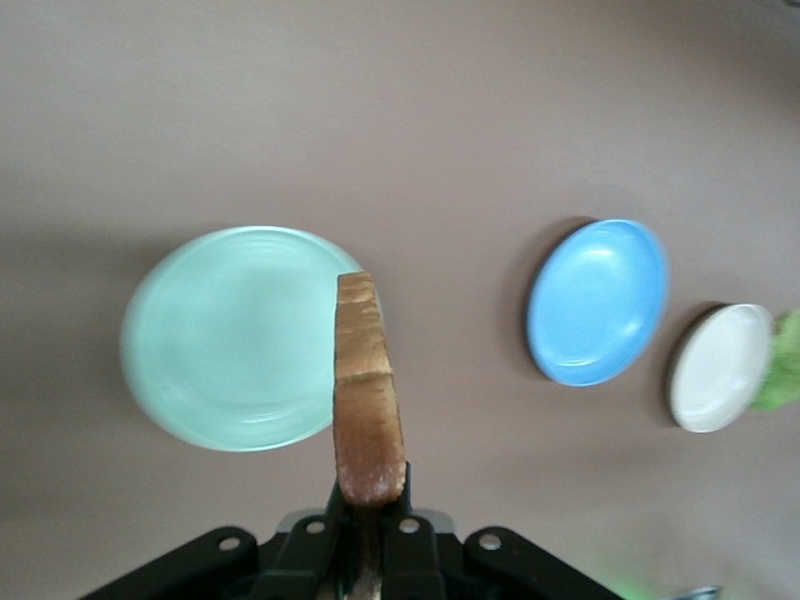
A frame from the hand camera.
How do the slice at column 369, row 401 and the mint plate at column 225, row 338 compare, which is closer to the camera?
slice
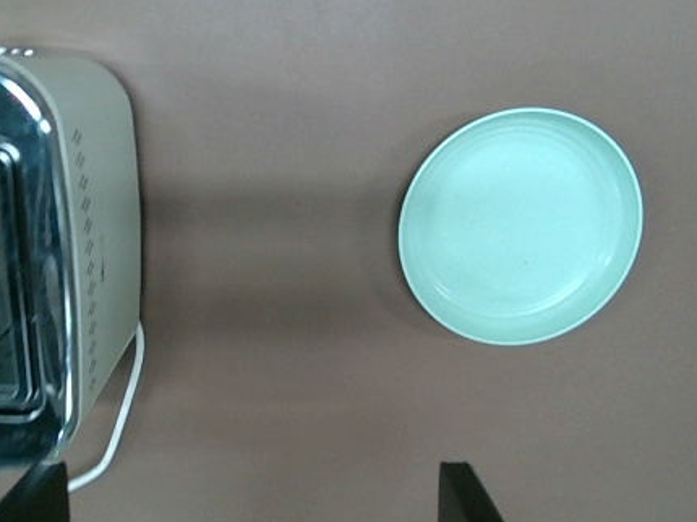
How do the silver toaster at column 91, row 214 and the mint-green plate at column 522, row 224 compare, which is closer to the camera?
silver toaster
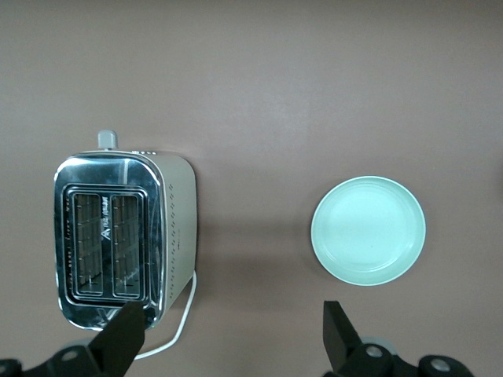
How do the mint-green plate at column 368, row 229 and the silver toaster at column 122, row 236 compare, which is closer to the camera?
silver toaster
